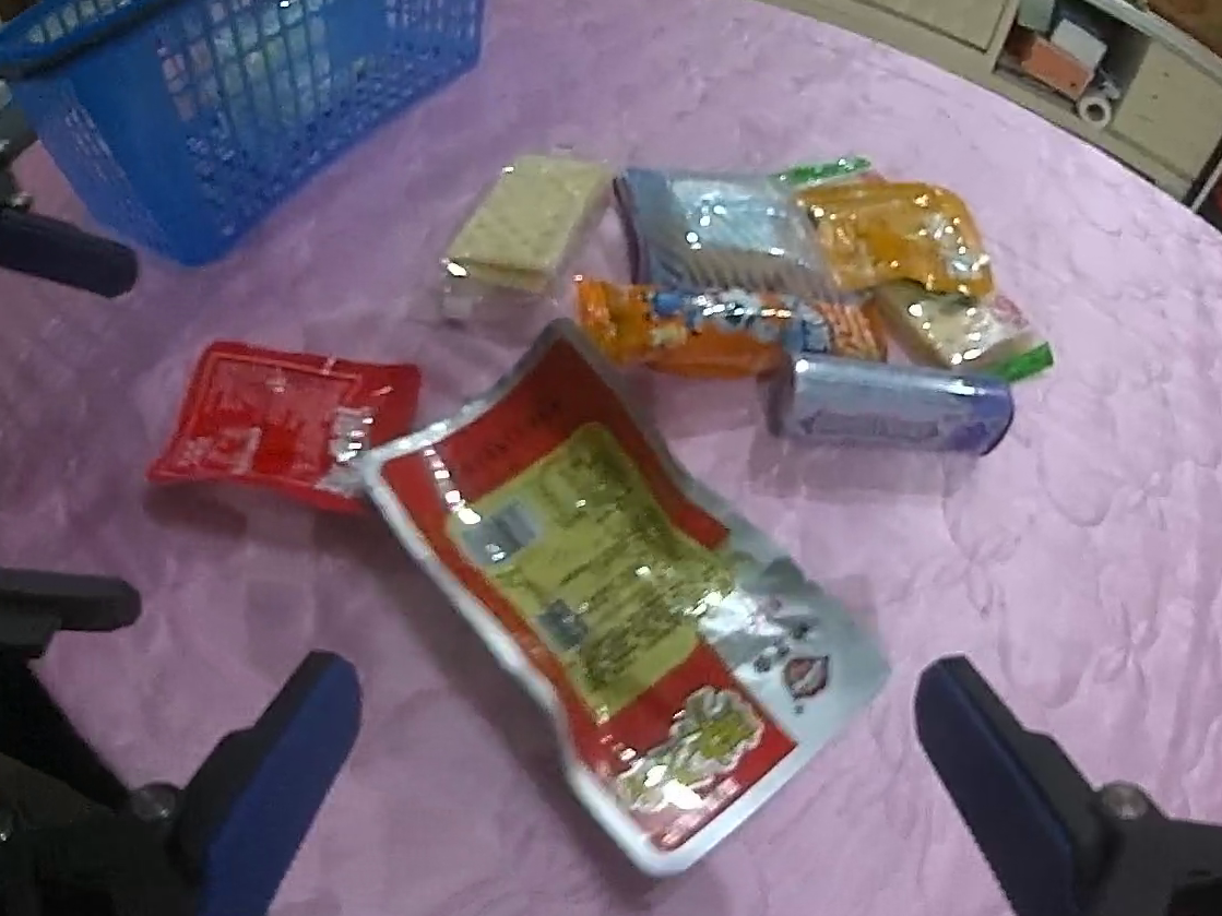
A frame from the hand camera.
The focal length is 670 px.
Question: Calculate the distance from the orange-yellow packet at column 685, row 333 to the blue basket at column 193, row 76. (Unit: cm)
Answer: 19.5 cm

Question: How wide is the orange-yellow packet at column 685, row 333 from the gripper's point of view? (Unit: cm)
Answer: 2.7 cm

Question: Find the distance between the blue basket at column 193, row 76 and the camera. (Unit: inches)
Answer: 6.5 in

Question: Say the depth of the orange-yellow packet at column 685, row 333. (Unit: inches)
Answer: 7.5 in

